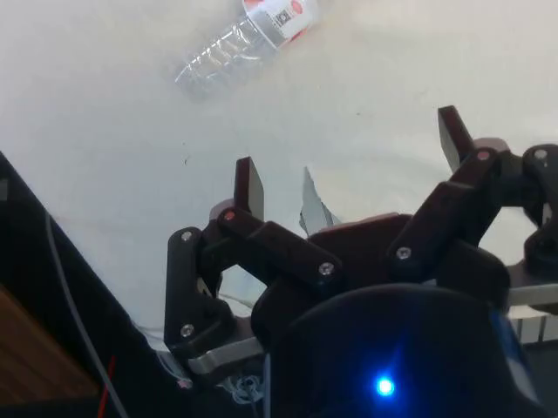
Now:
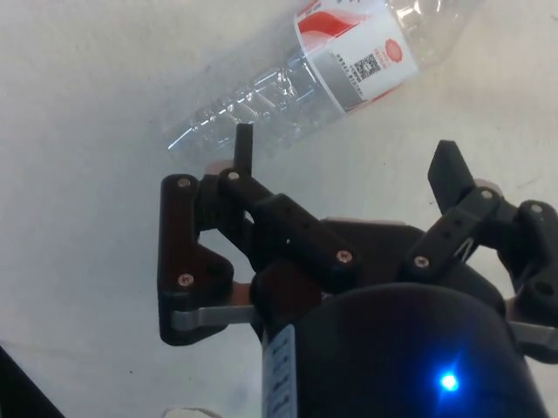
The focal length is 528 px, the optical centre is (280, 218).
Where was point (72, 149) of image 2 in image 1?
[112, 87]
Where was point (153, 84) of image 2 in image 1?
[161, 39]
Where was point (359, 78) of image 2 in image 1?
[280, 25]
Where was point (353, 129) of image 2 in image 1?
[293, 63]
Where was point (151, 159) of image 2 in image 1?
[163, 92]
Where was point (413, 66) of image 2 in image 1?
[310, 15]
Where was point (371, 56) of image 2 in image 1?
[284, 10]
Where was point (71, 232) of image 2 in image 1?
[114, 149]
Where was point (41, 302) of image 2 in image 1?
[95, 204]
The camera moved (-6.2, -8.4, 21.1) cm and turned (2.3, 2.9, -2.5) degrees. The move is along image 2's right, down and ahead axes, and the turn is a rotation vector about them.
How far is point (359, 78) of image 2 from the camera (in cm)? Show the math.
Same point in image 1: (280, 25)
Lens distortion: small
With the camera's turn undone = (280, 25) rotated by (-2.3, -2.9, 2.5) degrees = (261, 48)
Shift in x = 261 − 359 = -98 px
Pixels from centre = 261 − 280 = -19 px
Depth = (focal length × move right − pixels from centre × move ahead) ÷ shift = (528 × (-6.2) − (-19) × 21.1) ÷ (-98) = (-3273.6 − (-400.9)) ÷ (-98) = -2872.7 ÷ (-98) = 29.3 cm
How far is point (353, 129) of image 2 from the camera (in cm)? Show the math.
Same point in image 1: (293, 63)
Lens distortion: small
With the camera's turn undone = (293, 63) rotated by (-2.3, -2.9, 2.5) degrees = (272, 86)
Shift in x = 272 − 353 = -81 px
Pixels from centre = 272 − 280 = -8 px
Depth = (focal length × move right − pixels from centre × move ahead) ÷ shift = (528 × (-6.2) − (-8) × 21.1) ÷ (-81) = (-3273.6 − (-168.8)) ÷ (-81) = -3104.8 ÷ (-81) = 38.3 cm
